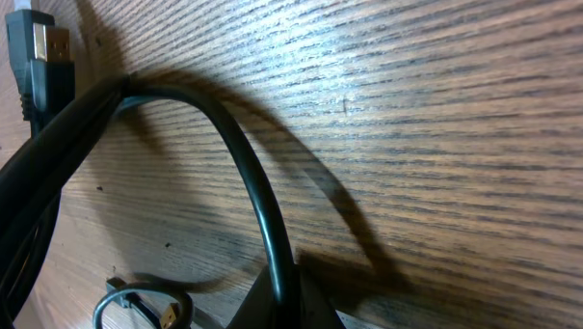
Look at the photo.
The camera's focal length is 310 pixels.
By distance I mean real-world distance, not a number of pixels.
How far does the point at (238, 8) sit from the point at (264, 179)?
4 centimetres.
Is the point at (238, 8) at less than 3.9 centimetres from the camera? (Y/N)
N.
Taking the point at (264, 179) as the reference, how far behind it is the point at (116, 281) in depth?
13 centimetres.
